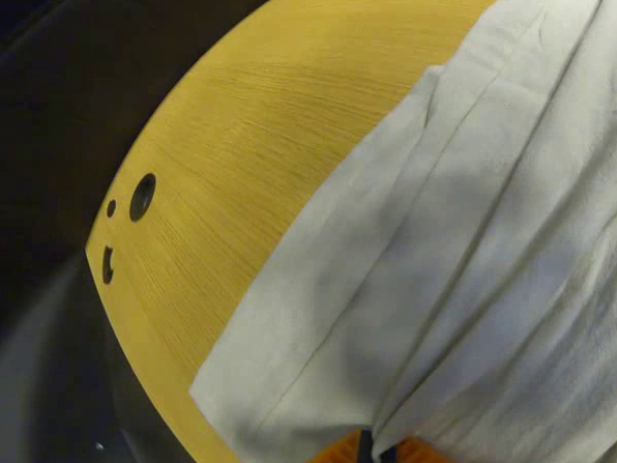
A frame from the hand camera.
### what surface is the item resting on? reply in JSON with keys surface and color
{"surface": "wood-grain tabletop", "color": "yellow"}

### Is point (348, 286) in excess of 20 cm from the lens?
No

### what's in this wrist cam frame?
A pale, creased piece of fabric lies on a yellowish wood-grain surface with dark holes near one corner, with orange gripper tips at the bottom edge and dark surroundings on the left.

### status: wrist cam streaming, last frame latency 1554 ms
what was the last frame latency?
The last frame latency was 1554 ms.

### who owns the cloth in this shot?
Can't tell who owns it from the photo.

